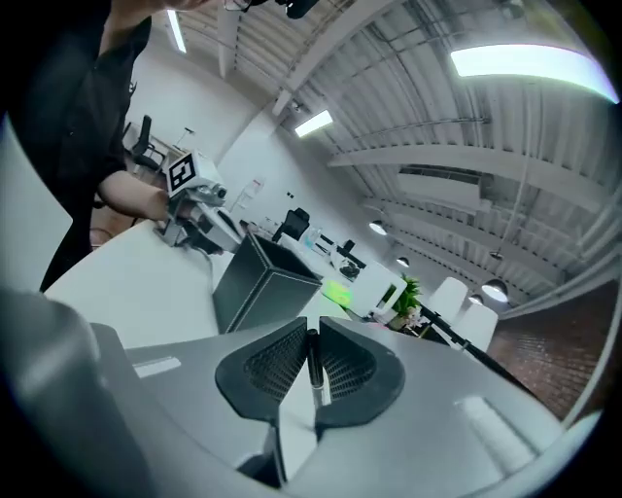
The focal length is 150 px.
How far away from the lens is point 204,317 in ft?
0.53

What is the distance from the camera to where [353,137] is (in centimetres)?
252.3

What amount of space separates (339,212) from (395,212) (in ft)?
5.04

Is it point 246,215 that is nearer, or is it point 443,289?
point 443,289

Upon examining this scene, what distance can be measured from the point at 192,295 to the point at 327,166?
4.07 meters

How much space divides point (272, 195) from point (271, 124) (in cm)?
166.2

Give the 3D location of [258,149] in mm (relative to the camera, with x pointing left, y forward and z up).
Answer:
(1215, 2807, 2167)

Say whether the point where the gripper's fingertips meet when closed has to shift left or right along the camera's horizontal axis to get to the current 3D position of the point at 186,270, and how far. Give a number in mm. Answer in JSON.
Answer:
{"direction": "left", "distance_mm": 206}

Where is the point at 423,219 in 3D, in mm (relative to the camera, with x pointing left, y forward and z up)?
(-2612, 2973, 651)

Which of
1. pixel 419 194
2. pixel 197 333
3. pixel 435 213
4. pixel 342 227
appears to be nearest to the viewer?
pixel 197 333

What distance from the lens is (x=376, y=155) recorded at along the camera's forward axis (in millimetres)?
2355

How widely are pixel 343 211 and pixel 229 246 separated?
4.23m

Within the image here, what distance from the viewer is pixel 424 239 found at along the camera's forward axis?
162.10 inches

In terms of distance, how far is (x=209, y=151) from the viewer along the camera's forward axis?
2422 mm

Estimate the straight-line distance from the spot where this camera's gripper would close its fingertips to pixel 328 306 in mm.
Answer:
389

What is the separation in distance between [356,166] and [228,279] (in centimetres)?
406.8

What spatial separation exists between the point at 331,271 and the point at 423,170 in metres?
2.37

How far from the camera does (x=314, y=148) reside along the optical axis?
10.765 ft

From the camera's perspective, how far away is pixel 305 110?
7.786 feet

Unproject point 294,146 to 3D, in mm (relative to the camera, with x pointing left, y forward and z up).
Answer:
(424, 3098, 2397)

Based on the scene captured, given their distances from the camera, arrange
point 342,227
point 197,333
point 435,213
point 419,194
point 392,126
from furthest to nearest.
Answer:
point 342,227 > point 435,213 > point 419,194 > point 392,126 > point 197,333

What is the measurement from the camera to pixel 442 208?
248.1cm

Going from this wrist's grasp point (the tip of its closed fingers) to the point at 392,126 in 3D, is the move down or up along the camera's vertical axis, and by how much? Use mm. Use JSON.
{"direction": "up", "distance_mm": 1921}

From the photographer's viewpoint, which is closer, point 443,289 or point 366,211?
point 443,289

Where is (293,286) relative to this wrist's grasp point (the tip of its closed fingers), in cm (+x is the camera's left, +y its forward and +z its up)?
(1.5, 5.5, 0.8)

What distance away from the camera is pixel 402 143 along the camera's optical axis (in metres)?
1.91

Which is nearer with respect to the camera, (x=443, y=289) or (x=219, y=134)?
(x=443, y=289)
